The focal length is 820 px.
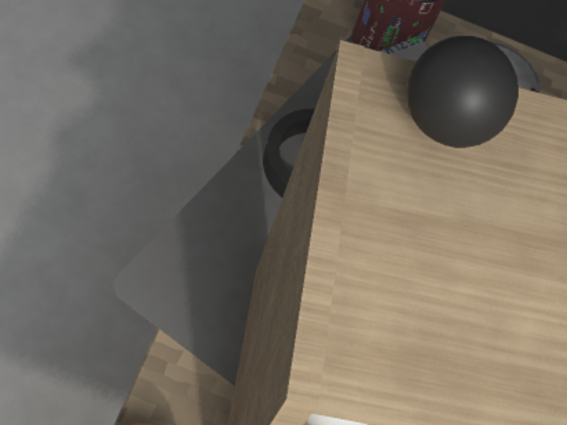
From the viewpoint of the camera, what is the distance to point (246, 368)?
586mm

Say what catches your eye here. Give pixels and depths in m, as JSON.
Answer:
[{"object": "ball", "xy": [462, 92], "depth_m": 0.390}]

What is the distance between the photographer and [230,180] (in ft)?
2.479

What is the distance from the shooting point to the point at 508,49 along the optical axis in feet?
2.844

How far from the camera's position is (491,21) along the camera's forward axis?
1084mm

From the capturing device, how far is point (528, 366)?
0.381 metres

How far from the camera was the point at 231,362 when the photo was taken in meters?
0.672
